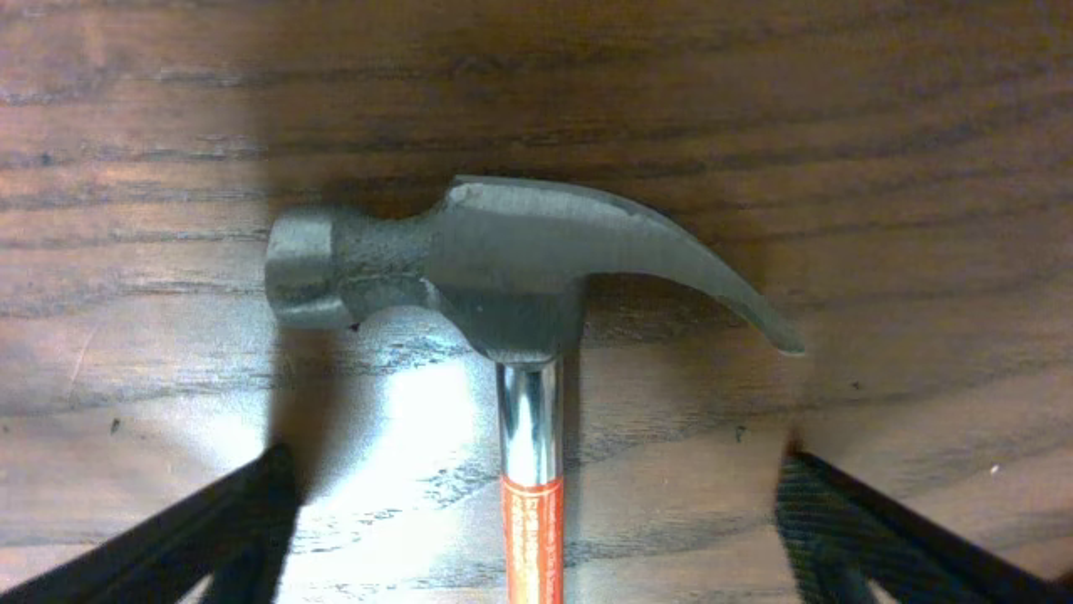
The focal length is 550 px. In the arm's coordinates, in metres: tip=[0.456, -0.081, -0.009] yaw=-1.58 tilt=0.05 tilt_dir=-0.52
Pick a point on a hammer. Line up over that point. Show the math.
Hammer: pixel (487, 260)
Where the gripper would land: (530, 499)
Error right in the picture ≈ -0.005 m
Error up in the picture ≈ 0.048 m
Picture right, in the arm's axes = (cos(yaw), sin(yaw)) = (cos(-1.58), sin(-1.58)) = (-0.009, -1.000)
Picture up, in the arm's axes = (-sin(yaw), cos(yaw)) = (1.000, -0.009)
Move = error right × picture right + error up × picture up = -0.005 × (-0.009, -1.000) + 0.048 × (1.000, -0.009) = (0.048, 0.005) m
Target = tip + move = (0.456, -0.081) + (0.048, 0.005) = (0.504, -0.076) m
Length of the move = √(0.048² + 0.005²) = 0.048 m
Already lined up (within 0.02 m)? 0.048 ≥ 0.02, so no
